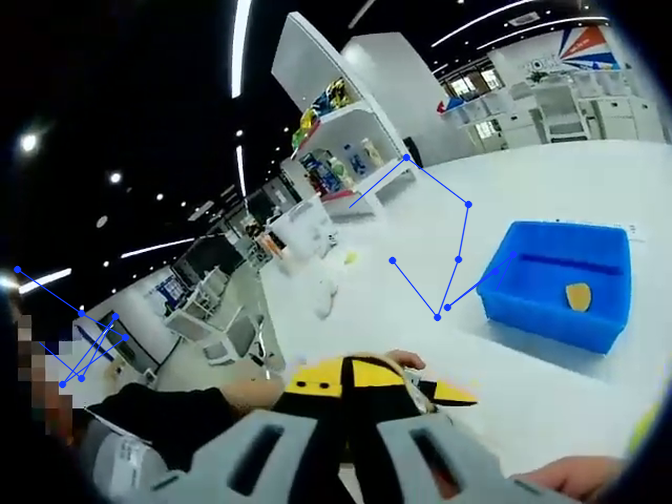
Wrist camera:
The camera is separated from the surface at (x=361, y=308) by 0.5 metres.
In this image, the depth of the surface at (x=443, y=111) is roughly 2.1 metres.
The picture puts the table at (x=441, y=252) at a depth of 0.5 metres.
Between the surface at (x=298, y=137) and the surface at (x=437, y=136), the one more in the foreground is the surface at (x=298, y=137).
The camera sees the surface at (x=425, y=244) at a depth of 0.6 metres.
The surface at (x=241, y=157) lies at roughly 4.3 metres from the camera.
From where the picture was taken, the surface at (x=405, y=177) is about 1.4 metres away.
